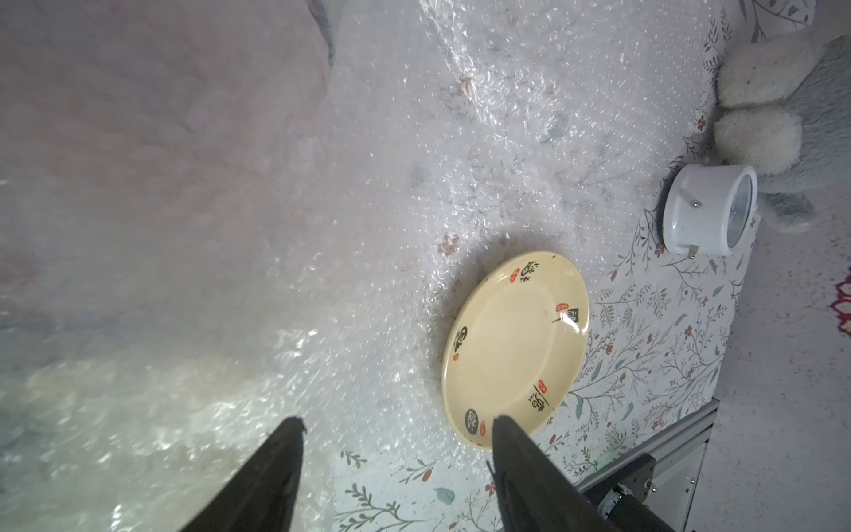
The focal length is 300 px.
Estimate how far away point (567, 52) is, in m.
0.201
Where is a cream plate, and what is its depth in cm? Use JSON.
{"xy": [518, 337], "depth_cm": 23.7}
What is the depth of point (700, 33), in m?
0.260
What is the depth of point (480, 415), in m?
0.234
